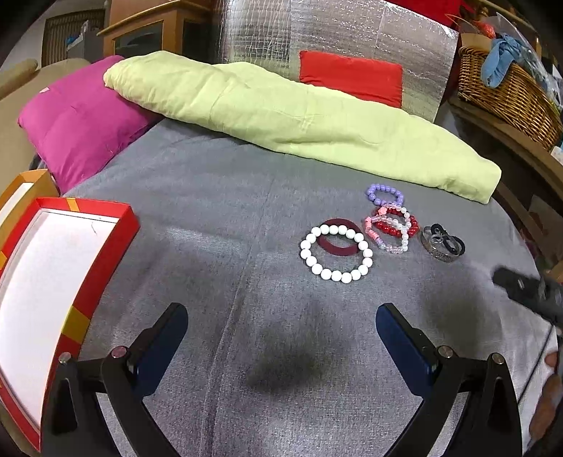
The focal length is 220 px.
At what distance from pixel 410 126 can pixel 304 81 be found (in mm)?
516

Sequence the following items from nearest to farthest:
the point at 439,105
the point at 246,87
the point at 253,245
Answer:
the point at 253,245 → the point at 246,87 → the point at 439,105

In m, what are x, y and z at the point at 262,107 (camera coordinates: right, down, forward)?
(-0.030, -0.192, 0.313)

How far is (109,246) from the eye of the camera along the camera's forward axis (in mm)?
150

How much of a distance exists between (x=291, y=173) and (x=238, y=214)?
11.2cm

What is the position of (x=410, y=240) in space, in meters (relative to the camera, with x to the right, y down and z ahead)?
(0.156, 0.013, 0.234)

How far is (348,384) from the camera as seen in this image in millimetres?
121

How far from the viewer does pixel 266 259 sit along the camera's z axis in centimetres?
19.8

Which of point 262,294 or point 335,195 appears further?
point 335,195

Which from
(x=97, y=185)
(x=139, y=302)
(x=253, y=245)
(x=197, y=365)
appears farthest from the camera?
(x=97, y=185)

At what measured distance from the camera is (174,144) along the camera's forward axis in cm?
34.8

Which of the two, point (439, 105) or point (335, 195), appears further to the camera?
point (439, 105)

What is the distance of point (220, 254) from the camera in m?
0.20

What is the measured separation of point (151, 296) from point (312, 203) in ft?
0.65

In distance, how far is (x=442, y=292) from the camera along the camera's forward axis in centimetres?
18.3

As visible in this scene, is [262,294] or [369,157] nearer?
[262,294]

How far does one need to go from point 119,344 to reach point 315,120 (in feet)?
1.25

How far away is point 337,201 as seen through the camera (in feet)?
0.89

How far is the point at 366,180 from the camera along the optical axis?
0.33 m

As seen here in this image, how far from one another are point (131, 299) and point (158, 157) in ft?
0.84

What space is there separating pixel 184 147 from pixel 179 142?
25 millimetres

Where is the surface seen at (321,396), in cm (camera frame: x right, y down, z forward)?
(2.7, 11.1, 11.4)

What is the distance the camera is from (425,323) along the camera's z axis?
0.514ft
